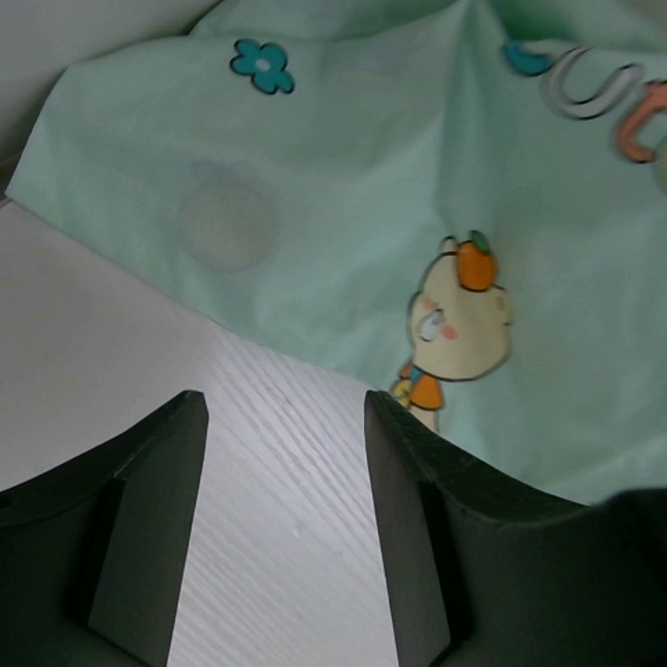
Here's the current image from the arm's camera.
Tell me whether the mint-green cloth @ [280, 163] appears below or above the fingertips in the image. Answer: In the image, the mint-green cloth @ [280, 163] is above the fingertips.
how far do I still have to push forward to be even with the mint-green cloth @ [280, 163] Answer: Looks like 4 in.
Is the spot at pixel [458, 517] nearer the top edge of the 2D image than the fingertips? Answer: No.
